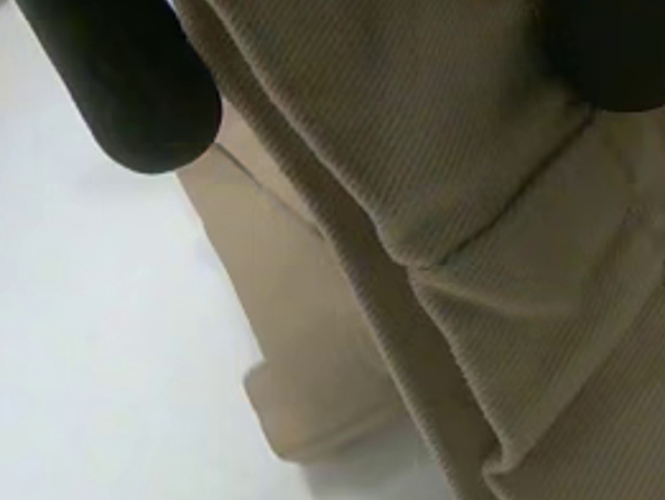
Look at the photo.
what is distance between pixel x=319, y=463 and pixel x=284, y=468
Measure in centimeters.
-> 1.2 centimeters
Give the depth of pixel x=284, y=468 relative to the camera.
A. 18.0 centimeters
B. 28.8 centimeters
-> B. 28.8 centimeters
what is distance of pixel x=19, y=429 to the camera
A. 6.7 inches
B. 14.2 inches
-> B. 14.2 inches
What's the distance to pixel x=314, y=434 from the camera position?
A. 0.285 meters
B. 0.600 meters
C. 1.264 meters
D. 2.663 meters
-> A. 0.285 meters
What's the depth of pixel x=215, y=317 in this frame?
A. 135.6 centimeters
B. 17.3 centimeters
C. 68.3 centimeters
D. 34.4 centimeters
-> D. 34.4 centimeters
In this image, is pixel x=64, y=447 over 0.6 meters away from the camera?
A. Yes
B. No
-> B. No
